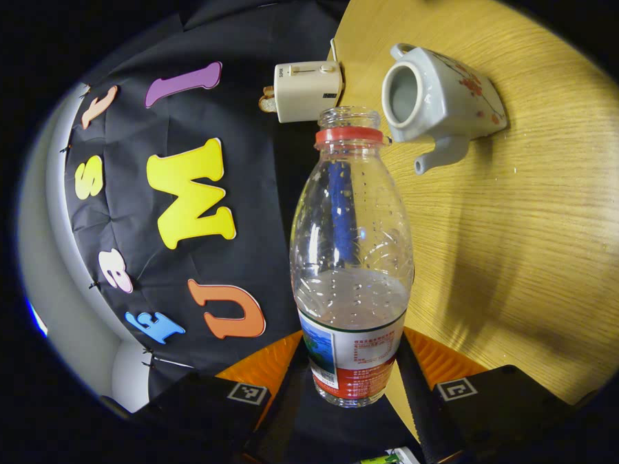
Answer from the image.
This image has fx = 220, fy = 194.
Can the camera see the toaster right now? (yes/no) yes
